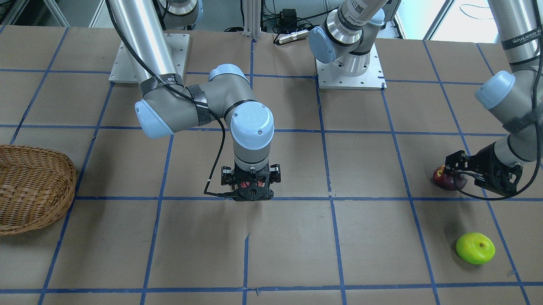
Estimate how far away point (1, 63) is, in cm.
105.7
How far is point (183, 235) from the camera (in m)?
0.794
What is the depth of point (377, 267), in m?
0.774
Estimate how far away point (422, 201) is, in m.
0.870
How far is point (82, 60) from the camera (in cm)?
109.0
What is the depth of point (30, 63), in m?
1.076
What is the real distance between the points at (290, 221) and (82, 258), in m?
0.542
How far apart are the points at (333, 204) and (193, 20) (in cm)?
75.3
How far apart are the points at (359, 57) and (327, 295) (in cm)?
78.2
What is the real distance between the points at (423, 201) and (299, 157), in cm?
38.8
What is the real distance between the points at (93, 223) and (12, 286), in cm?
21.0
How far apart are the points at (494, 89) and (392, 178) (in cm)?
37.6
